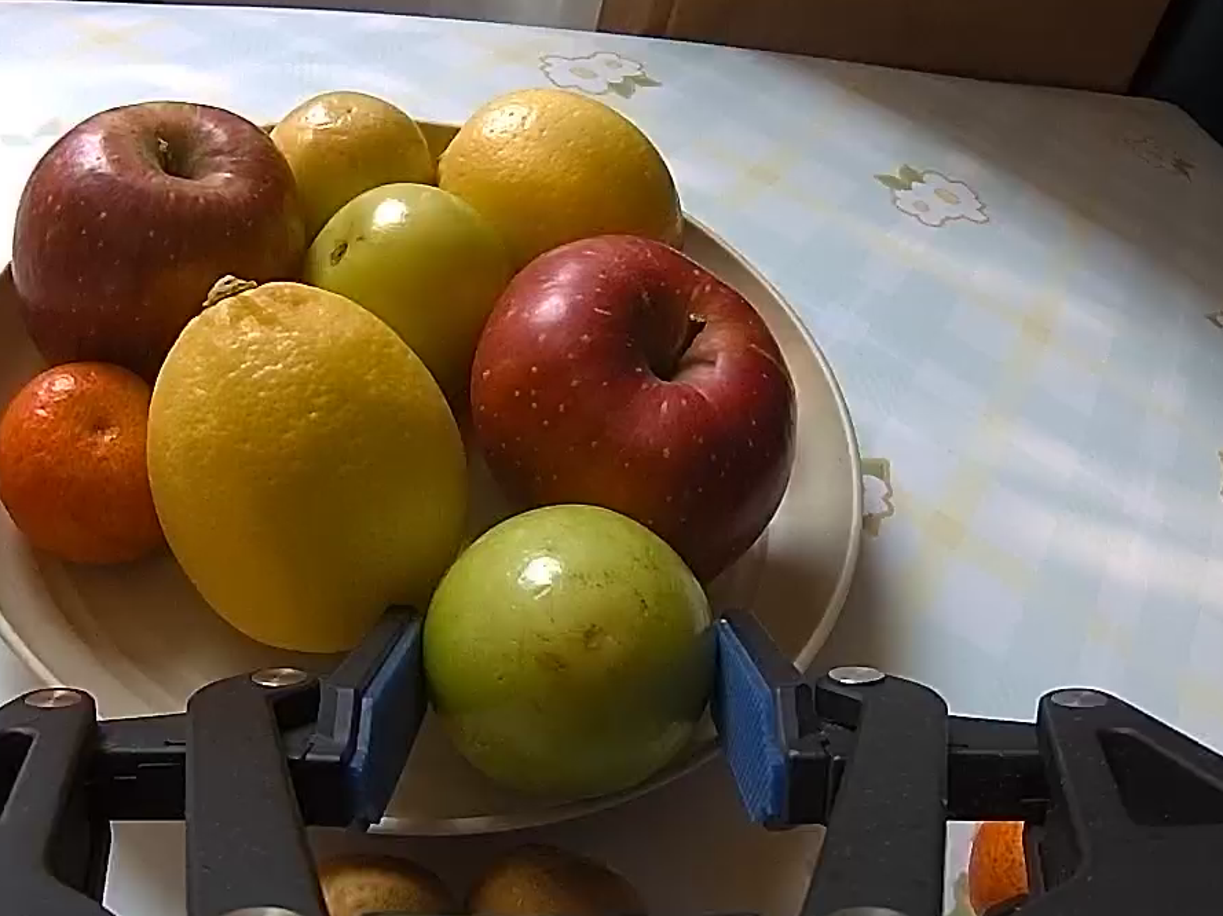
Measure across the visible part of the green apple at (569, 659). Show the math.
Real span ≈ 4.0 cm
Edge pixels: (558, 505), (579, 800)
Span in pixels = √((579 - 558)² + (800 - 505)²) = 296 px
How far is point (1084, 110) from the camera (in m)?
0.478
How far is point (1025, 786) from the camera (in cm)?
9.1
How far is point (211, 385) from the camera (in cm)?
15.0
